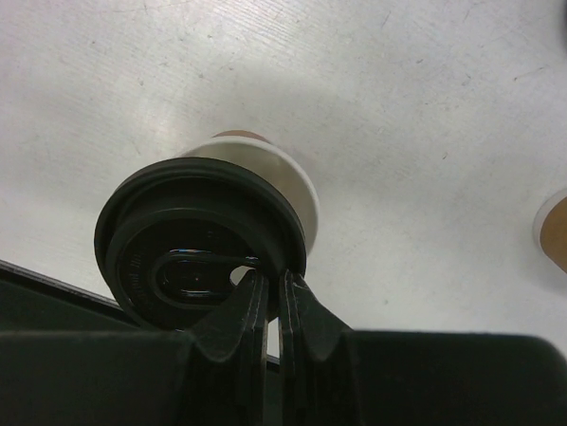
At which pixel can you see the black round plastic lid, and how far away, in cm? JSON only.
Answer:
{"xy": [196, 253], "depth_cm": 13.9}

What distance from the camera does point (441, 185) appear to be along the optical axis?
0.287 metres

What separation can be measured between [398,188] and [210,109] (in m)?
0.150

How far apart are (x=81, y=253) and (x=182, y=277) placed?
0.184 m

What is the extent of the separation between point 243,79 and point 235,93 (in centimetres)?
1.1

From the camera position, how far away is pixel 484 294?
13.01 inches

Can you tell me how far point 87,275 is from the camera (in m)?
0.296

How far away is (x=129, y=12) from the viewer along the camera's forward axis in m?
0.226

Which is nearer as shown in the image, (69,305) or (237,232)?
(237,232)

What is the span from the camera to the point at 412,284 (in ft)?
1.052

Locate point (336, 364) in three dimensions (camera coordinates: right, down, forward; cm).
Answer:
(0.5, 1.6, 3.9)

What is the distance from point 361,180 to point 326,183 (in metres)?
0.026

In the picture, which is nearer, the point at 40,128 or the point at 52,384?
the point at 52,384

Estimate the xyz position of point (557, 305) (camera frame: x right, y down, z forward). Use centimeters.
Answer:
(24.9, 8.3, 34.1)

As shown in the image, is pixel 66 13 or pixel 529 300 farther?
pixel 529 300

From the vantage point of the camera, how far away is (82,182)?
26.6 cm

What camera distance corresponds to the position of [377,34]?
9.52 inches

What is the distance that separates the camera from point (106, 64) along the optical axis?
0.237 metres
